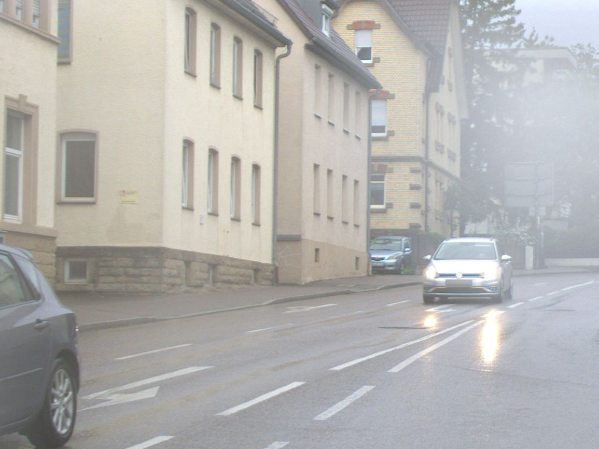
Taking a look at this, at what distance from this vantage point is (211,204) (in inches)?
1637

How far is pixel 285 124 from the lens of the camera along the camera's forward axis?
48535mm

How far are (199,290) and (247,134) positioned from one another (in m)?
5.68

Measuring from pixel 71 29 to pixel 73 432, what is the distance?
70.0 feet

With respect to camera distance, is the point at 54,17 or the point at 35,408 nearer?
the point at 35,408

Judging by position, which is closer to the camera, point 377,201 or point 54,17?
point 54,17

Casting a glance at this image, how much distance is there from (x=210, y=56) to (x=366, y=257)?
1864 centimetres

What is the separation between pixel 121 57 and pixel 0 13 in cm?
1019

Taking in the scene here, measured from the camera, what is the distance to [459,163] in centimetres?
7983

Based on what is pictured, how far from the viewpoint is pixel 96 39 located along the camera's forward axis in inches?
1569

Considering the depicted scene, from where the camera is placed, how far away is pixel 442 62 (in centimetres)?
7551

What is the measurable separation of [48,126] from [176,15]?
8.35 m

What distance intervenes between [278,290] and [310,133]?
31.3ft

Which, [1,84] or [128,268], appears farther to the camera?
[128,268]

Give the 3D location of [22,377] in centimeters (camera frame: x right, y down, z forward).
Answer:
(-174, 95, 1119)

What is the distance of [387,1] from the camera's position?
246ft

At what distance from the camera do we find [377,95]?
61.0 m

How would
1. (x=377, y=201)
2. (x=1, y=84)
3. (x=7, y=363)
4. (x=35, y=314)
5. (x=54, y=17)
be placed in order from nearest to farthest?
(x=7, y=363)
(x=35, y=314)
(x=1, y=84)
(x=54, y=17)
(x=377, y=201)

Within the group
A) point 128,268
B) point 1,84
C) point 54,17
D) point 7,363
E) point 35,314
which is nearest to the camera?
point 7,363

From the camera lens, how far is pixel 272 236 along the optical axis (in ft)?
155

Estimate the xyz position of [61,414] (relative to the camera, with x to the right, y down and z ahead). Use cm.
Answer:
(-158, 125, 1185)

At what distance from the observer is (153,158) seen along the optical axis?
3940 cm

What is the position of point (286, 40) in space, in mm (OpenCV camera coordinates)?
(-360, -4950, 48066)
